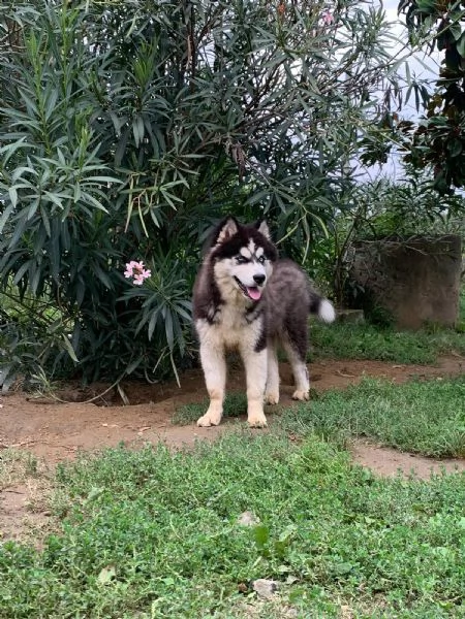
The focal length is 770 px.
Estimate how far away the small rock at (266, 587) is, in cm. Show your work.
Edges: (252, 588), (277, 588)
Actual span: about 9.7 cm
Apparent span = 277 - 252 = 25 px
Distance = focal length * actual span / apparent span = 770 * 9.7 / 25 = 298.8 cm
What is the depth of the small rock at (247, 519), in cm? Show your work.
Edges: (237, 520), (259, 520)
Actual span: about 10.6 cm
Apparent span = 259 - 237 = 22 px
Distance = focal length * actual span / apparent span = 770 * 10.6 / 22 = 371.0 cm
